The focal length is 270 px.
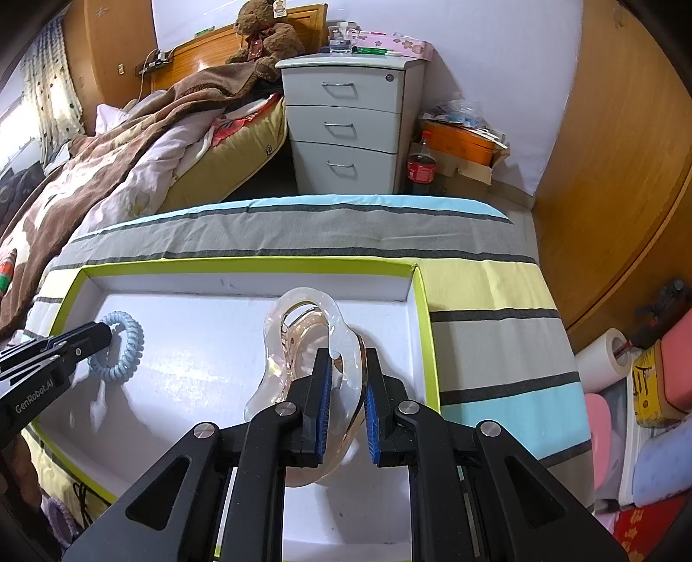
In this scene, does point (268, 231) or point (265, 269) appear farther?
point (268, 231)

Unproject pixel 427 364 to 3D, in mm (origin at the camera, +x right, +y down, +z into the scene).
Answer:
(37, 33, 111)

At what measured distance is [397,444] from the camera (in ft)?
0.210

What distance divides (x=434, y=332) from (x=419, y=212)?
0.111 m

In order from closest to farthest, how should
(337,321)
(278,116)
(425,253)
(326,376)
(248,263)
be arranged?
(326,376) < (337,321) < (248,263) < (425,253) < (278,116)

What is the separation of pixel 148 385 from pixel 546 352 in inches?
10.23

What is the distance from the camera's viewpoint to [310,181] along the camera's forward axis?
943mm

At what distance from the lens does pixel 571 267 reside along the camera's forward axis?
1.815 feet

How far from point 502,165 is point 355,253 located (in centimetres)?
119.6

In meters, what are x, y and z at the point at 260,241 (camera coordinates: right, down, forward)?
(-0.065, -0.038, 0.197)

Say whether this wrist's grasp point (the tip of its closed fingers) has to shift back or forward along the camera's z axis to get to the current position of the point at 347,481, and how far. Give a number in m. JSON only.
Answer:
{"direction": "back", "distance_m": 0.025}

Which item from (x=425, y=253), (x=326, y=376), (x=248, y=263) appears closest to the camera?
(x=326, y=376)

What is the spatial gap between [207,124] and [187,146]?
4.47 inches

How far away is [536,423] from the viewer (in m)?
0.112

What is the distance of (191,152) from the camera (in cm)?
56.1

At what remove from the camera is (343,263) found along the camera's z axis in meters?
0.143

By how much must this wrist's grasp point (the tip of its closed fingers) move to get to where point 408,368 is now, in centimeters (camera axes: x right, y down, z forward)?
(3.4, 0.6, 0.9)

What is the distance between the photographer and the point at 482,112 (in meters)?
0.821

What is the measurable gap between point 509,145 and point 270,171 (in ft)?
3.434

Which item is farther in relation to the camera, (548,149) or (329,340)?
(548,149)

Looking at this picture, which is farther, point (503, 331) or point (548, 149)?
point (548, 149)

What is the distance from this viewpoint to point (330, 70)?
571 millimetres

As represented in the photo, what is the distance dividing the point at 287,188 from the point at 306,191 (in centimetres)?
11.8

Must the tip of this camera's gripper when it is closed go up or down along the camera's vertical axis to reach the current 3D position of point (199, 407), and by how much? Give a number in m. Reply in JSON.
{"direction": "down", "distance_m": 0.029}

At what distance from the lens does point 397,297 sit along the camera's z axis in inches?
6.27

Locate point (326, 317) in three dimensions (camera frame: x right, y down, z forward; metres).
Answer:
(-0.008, 0.012, 0.122)

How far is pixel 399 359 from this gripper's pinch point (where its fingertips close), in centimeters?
3.2
